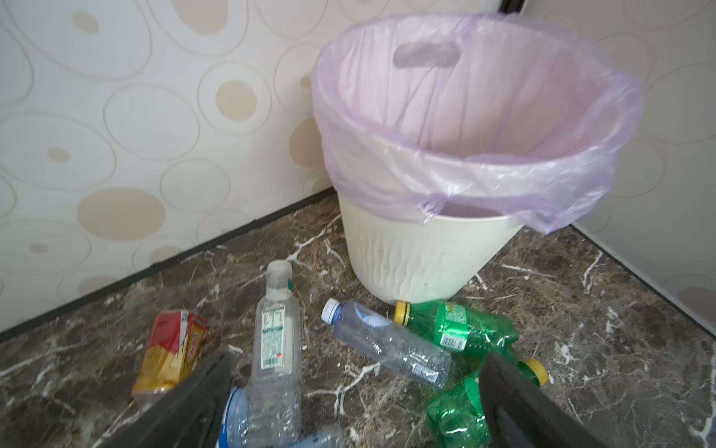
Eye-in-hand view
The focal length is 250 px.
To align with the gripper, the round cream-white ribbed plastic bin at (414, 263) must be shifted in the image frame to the left.
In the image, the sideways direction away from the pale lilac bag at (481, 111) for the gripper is left.
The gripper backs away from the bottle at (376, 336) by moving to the left.
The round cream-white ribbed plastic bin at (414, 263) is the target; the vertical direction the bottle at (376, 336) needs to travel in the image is up.
